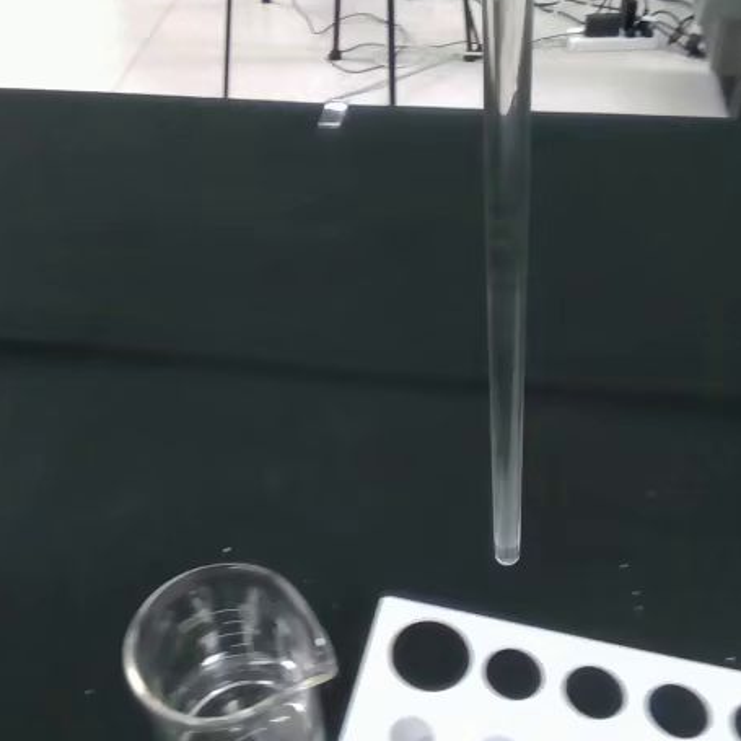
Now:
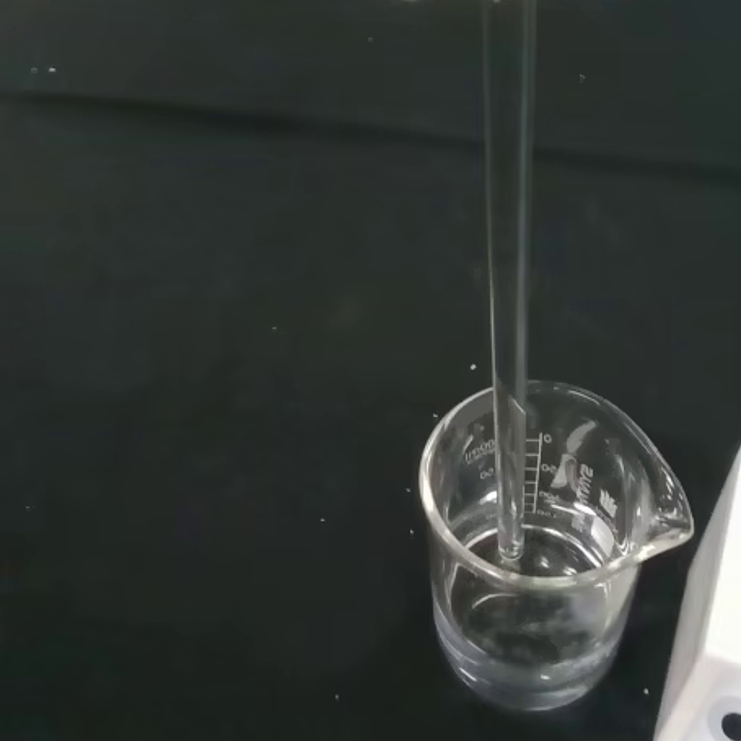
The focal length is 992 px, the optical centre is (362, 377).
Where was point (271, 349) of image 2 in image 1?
[49, 544]
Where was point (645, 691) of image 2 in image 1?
out of view
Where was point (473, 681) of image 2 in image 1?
out of view
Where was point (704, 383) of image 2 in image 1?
[406, 551]
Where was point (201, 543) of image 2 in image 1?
out of view
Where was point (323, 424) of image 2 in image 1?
[89, 607]
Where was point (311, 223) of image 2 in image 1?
[94, 433]
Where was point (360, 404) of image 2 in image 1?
[123, 587]
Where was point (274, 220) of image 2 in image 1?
[62, 432]
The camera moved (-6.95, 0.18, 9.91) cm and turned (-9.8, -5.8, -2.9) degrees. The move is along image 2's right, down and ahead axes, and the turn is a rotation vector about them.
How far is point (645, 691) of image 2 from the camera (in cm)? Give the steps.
Same point in image 1: out of view, so can't triangulate
Depth ≈ 33.7 cm
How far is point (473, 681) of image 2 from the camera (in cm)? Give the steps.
Same point in image 1: out of view, so can't triangulate
Depth ≈ 33.3 cm
